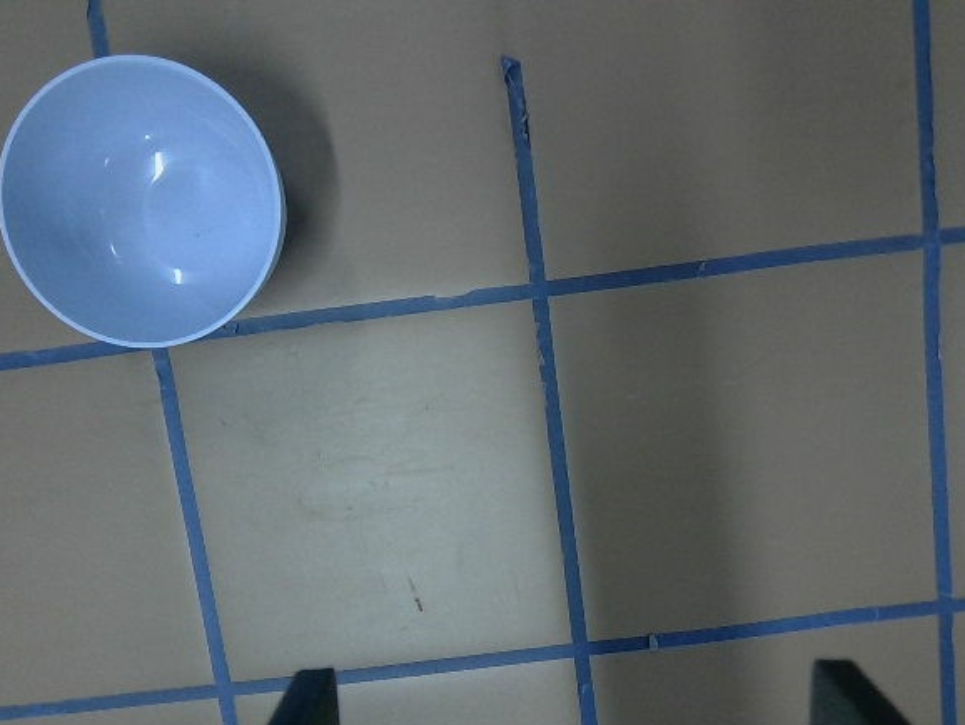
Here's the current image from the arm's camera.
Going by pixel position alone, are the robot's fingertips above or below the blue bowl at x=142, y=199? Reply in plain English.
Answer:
The robot's fingertips appear below the blue bowl at x=142, y=199 in the shot.
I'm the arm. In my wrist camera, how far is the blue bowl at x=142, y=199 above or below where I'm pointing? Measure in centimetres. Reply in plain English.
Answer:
14.4 centimetres up relative to the gripper axis.
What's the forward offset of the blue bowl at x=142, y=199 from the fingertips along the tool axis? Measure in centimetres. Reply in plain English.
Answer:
It's 31.7 centimetres.
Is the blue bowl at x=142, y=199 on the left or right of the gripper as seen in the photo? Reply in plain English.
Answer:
Left, that's it.
